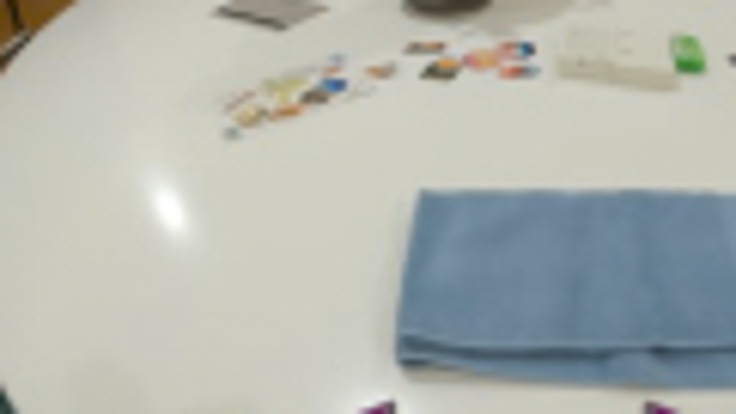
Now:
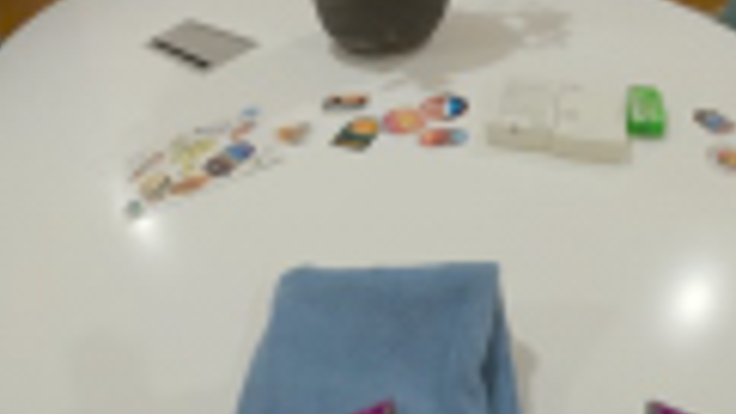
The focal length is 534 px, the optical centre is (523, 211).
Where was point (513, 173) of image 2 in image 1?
[584, 96]
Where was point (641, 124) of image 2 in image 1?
[685, 62]
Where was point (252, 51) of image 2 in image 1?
[323, 14]
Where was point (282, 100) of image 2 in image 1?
[364, 47]
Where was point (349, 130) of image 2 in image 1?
[434, 67]
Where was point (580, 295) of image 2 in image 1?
[653, 178]
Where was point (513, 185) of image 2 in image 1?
[585, 104]
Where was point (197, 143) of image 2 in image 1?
[287, 82]
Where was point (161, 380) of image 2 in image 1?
[280, 258]
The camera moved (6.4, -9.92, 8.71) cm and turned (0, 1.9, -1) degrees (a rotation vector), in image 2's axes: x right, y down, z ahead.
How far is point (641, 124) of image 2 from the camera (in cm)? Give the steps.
Same point in image 1: (685, 62)
Lens distortion: too large to triangulate
Estimated depth: about 59.6 cm
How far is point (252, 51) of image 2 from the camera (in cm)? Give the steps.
Same point in image 1: (323, 14)
Lens distortion: too large to triangulate
Estimated depth: about 76.2 cm
